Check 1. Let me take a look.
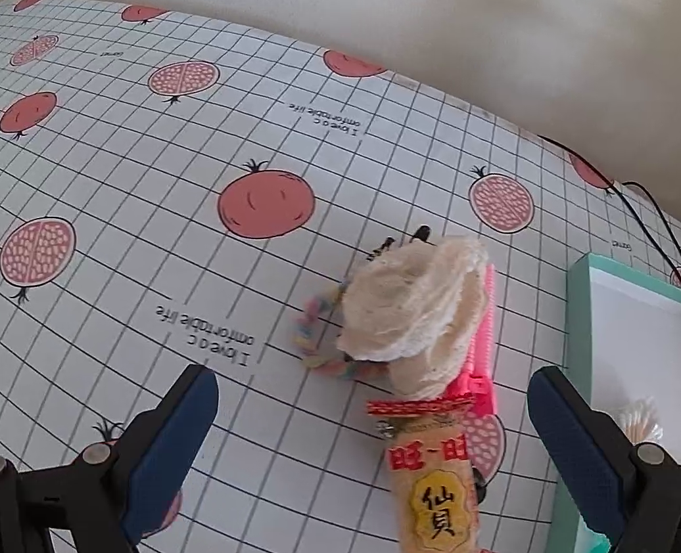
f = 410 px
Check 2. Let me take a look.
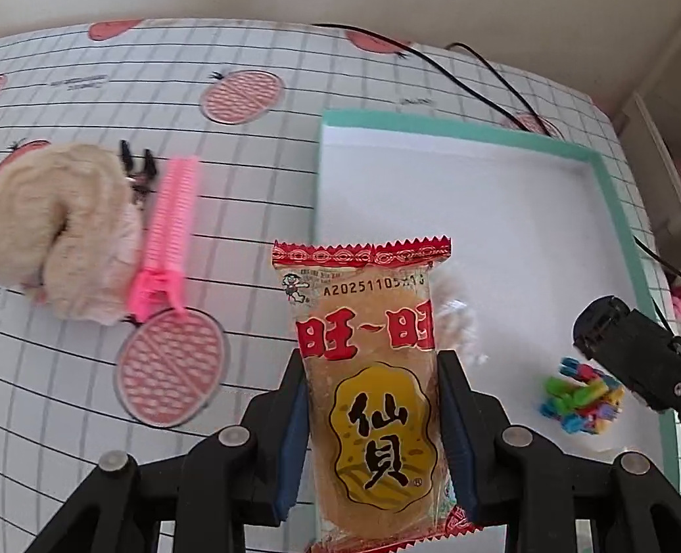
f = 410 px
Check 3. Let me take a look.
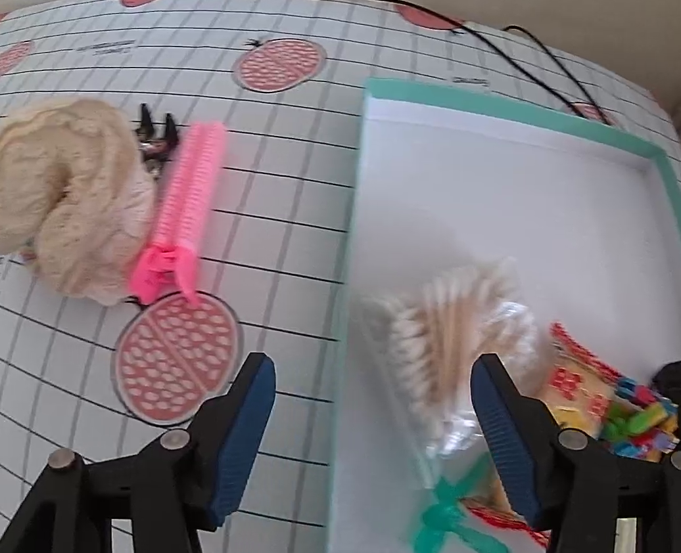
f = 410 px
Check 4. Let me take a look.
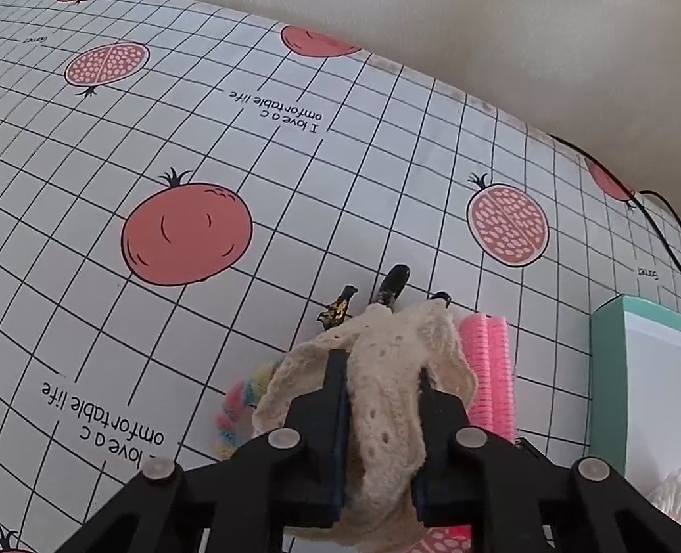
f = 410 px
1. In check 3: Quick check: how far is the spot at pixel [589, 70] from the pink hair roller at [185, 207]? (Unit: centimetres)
37.6cm
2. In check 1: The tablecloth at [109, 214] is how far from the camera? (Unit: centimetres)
26.2cm
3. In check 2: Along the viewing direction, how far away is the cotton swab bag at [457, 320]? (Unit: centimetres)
20.2cm
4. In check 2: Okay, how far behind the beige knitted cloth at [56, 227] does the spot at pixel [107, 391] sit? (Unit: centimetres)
3.2cm
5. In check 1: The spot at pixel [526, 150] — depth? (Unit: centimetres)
37.0cm
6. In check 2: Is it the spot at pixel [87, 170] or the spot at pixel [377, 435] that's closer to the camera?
The spot at pixel [377, 435]
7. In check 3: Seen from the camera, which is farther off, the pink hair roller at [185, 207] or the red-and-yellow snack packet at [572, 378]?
The pink hair roller
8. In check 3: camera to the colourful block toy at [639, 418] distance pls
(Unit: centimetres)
14.3cm
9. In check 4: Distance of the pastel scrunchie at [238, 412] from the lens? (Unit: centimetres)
15.8cm
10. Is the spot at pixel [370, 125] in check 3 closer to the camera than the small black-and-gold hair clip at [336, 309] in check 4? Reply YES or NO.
NO
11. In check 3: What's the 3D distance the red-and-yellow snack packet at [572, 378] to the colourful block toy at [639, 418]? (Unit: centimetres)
4.2cm
